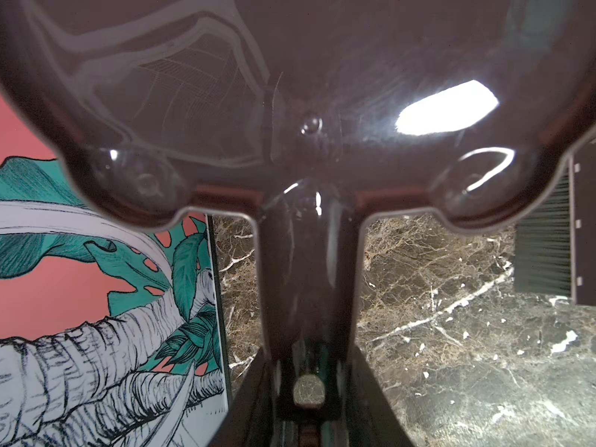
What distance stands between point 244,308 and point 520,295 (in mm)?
414

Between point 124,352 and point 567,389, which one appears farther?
point 124,352

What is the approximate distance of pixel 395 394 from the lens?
13.23 inches

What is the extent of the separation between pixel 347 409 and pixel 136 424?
445 mm

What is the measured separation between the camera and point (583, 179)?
0.256 m

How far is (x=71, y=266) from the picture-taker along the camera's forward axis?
364 mm

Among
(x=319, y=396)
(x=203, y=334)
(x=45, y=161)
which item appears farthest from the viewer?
(x=203, y=334)

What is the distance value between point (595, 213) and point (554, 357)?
15.3cm

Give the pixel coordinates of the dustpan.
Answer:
(307,77)

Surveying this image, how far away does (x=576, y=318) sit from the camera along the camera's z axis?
26.7 centimetres

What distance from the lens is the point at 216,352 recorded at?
530 millimetres

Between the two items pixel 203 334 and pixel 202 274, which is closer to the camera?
pixel 203 334

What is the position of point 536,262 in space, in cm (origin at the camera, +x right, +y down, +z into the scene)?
(28.1, 4.2, 28.2)

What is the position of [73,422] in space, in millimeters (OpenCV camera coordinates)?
(-265, 221, 317)

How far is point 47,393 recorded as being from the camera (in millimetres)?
306

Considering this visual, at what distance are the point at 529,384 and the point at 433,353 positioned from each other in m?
0.099

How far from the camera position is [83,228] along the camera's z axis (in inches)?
15.44

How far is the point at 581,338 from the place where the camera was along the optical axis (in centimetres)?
26.3
